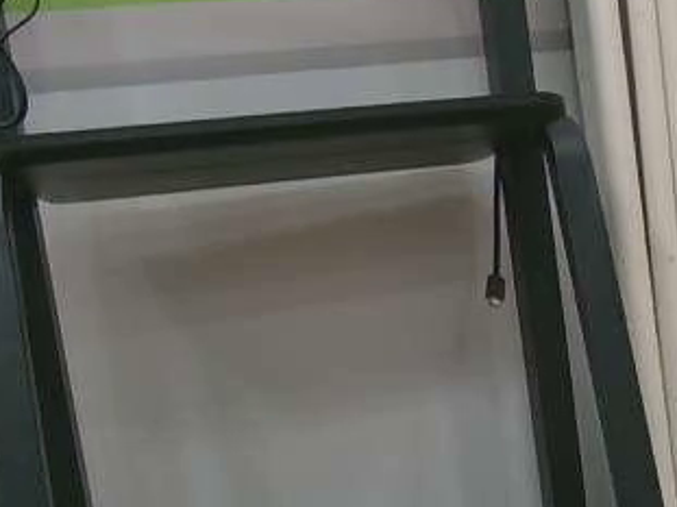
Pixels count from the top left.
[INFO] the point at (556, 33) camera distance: 105.6 centimeters
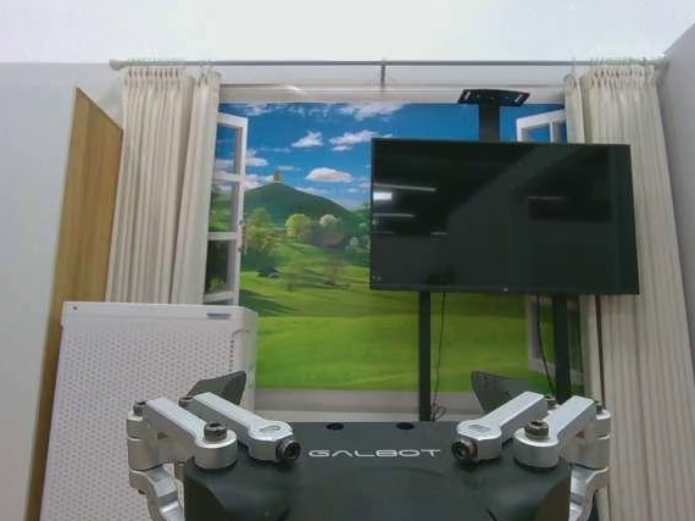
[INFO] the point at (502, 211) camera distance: 173.6 centimeters
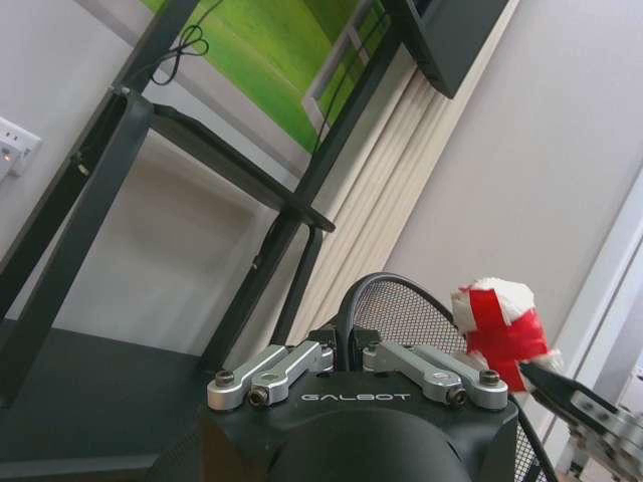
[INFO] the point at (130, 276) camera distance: 96.5 centimeters
